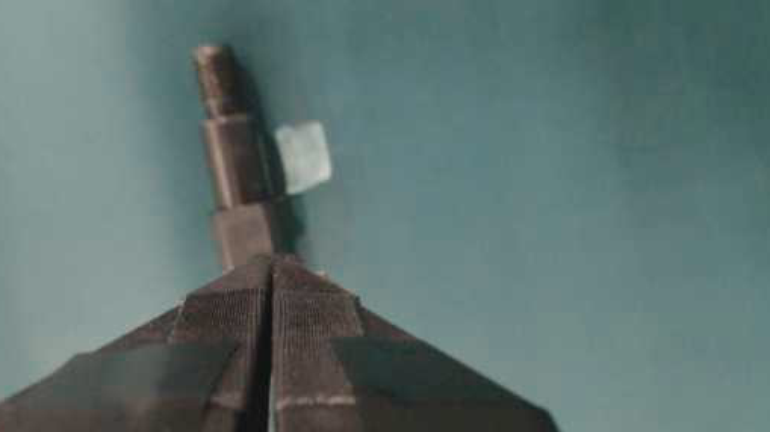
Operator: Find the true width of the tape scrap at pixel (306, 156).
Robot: 1.2 centimeters
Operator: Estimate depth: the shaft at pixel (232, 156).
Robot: 23.7 centimeters
